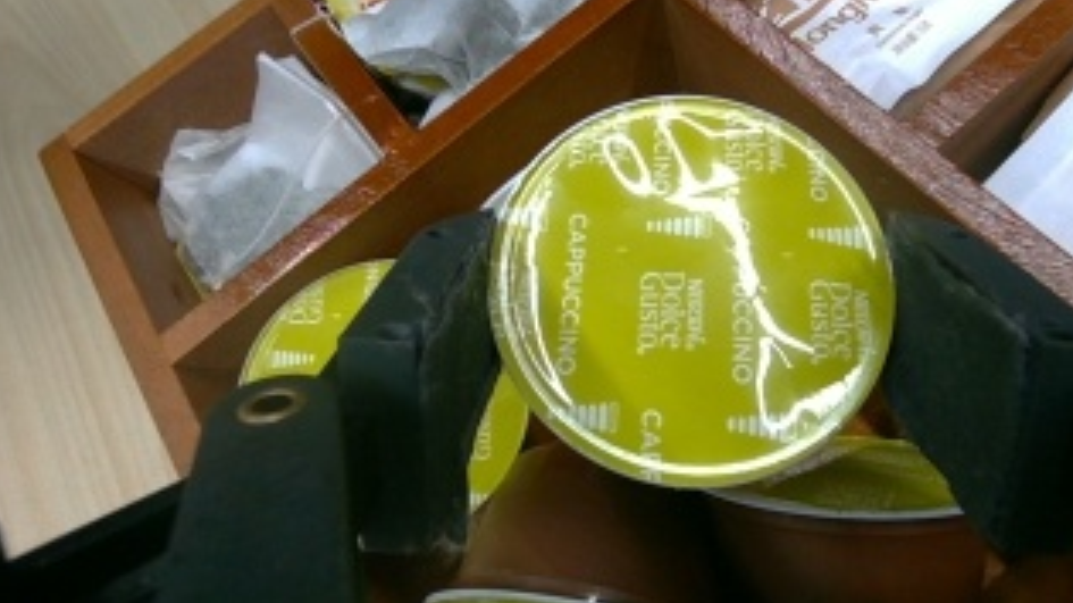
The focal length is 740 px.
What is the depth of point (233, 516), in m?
0.052
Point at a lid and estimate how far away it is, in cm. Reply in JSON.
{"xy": [696, 284], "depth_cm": 8.2}
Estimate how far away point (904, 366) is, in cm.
8.5
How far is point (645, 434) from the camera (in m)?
0.078
